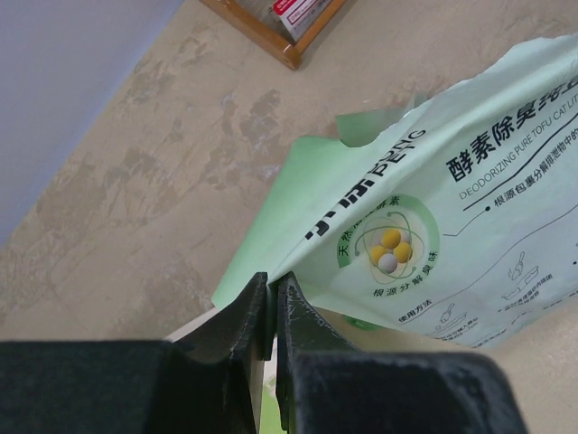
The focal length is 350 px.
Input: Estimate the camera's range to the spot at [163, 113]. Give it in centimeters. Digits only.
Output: 42.8
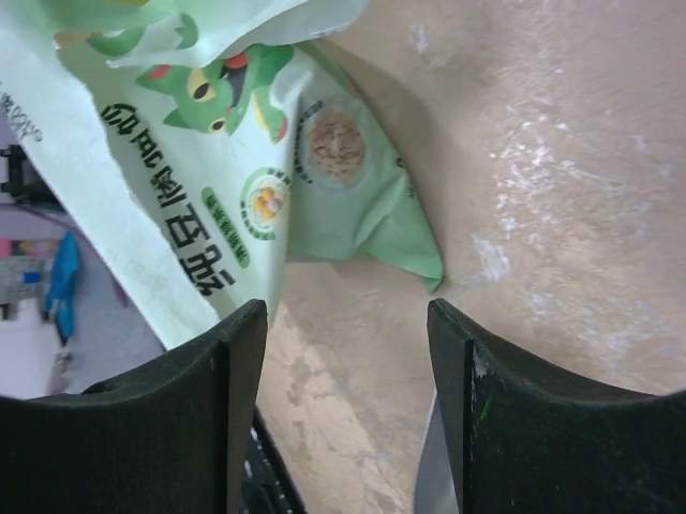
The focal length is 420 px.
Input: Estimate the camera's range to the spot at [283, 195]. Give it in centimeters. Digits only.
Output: 21.5
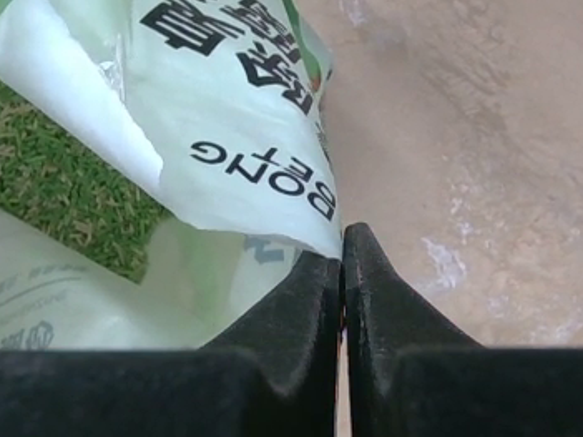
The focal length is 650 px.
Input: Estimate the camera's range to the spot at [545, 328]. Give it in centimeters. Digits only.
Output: 37.3
